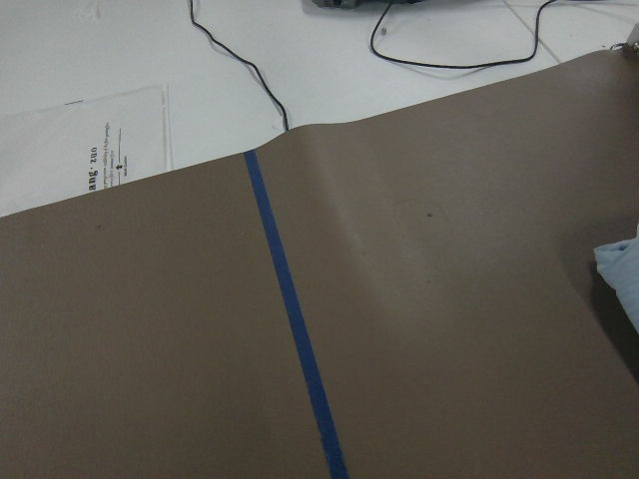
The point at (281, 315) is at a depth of 32 cm.
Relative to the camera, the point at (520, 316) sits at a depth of 31 cm.
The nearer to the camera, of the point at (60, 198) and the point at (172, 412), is the point at (172, 412).
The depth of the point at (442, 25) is 65 cm.
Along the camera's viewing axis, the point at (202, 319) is 33 cm out.
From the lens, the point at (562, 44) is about 60 cm away.
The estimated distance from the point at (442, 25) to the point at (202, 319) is 54 cm.
